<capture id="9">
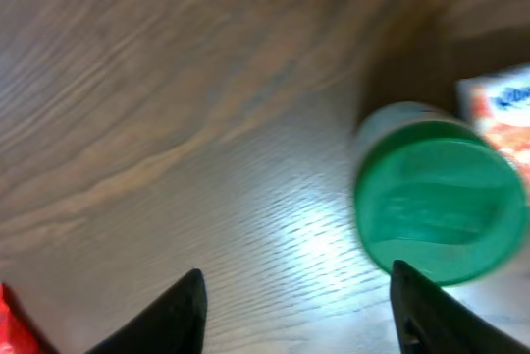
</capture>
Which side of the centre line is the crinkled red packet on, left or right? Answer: Right
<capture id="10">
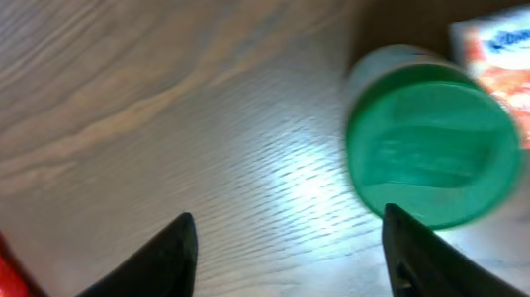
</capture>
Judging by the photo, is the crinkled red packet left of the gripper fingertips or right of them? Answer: Right
